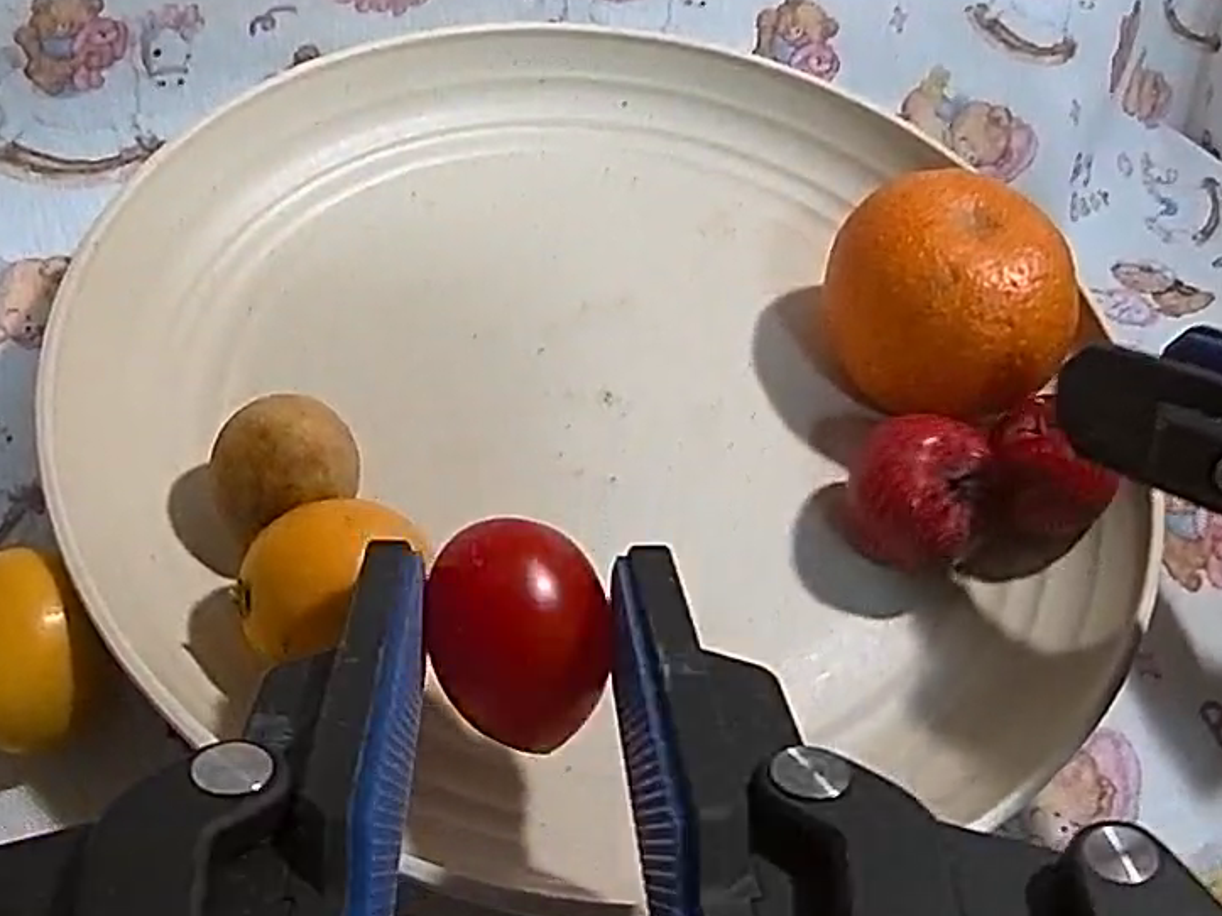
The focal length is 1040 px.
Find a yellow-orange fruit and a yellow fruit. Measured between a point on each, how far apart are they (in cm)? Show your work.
Yellow-orange fruit: at (310, 565), depth ≈ 13.2 cm
Yellow fruit: at (17, 649), depth ≈ 12.3 cm
Difference in the image plane ≈ 4.1 cm
Depth difference = 13.2 − 12.3 = 0.9 cm
Straight-line distance = √(difference in the image plane² + depth difference²) = √(4.1² + 0.9²) = 4.2 cm
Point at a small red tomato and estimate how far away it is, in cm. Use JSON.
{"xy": [521, 658], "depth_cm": 10.4}
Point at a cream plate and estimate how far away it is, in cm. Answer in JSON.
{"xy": [512, 125], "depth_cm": 23.1}
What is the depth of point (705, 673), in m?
0.09
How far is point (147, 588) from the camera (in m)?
0.14
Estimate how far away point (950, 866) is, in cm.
6.0
